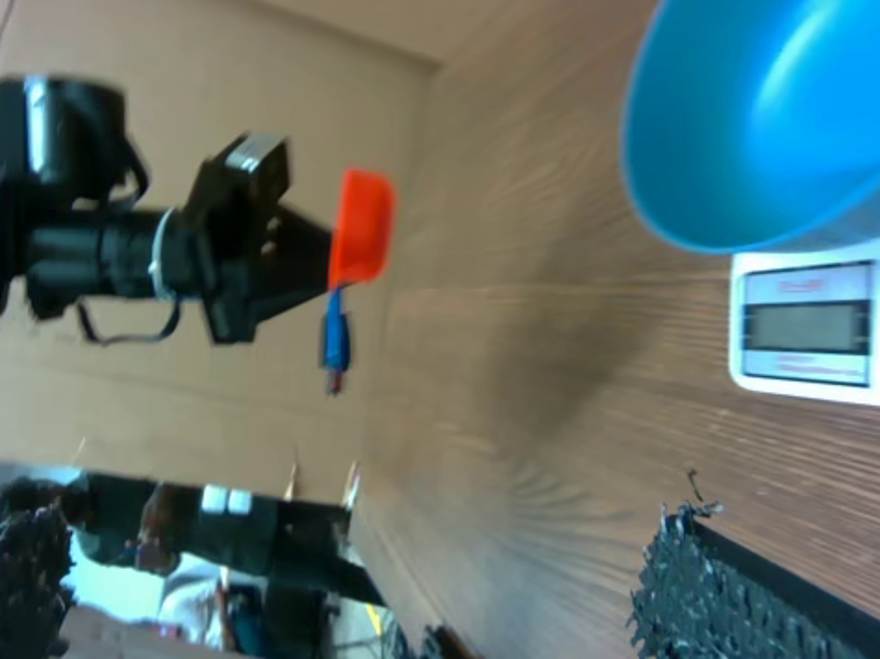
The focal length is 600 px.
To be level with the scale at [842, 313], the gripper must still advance 17.8 centimeters.
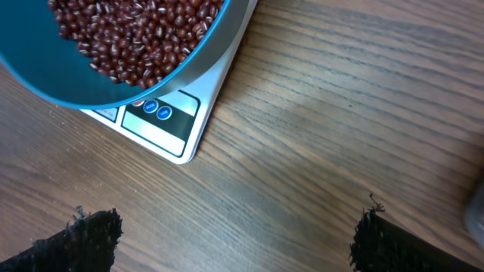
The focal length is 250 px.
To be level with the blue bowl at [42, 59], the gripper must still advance 8.7 centimeters.
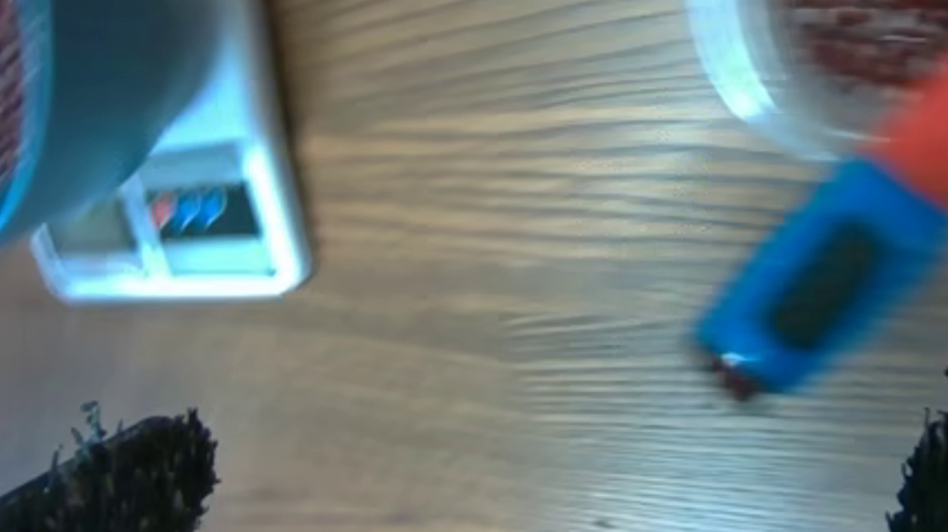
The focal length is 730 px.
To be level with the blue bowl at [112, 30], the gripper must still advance 14.7 centimeters.
